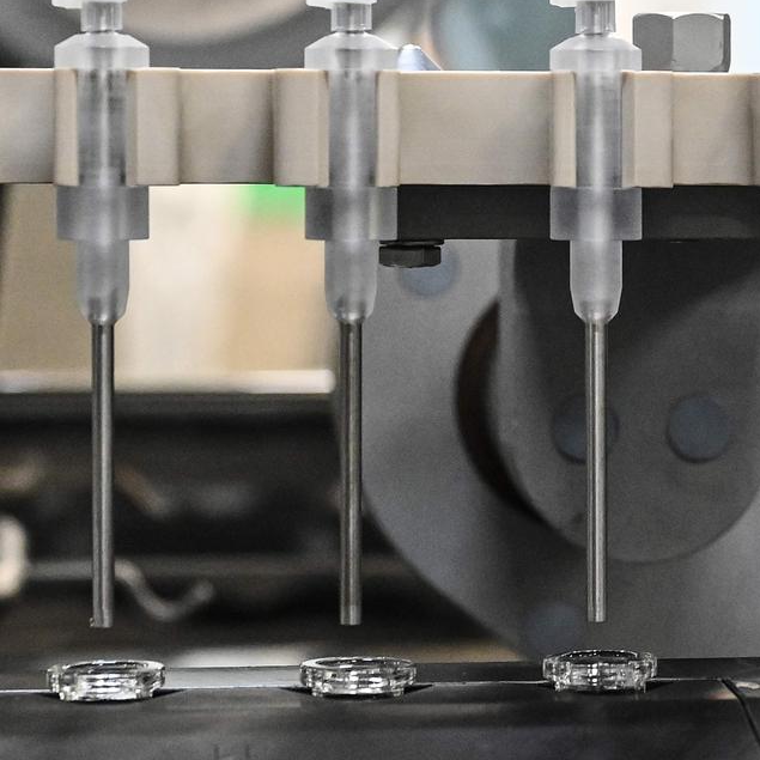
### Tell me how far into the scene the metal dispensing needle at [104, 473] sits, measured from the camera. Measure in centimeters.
Close to 38 cm.

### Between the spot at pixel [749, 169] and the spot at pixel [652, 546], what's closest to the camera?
The spot at pixel [749, 169] is closer to the camera.

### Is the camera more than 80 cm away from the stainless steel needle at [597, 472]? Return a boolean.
False

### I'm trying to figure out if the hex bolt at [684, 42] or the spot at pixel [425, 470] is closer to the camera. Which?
Going with the hex bolt at [684, 42].

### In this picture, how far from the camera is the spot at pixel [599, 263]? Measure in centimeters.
I'd say 38 cm.

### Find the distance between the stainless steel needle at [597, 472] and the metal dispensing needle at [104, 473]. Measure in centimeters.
Looks like 8 cm.

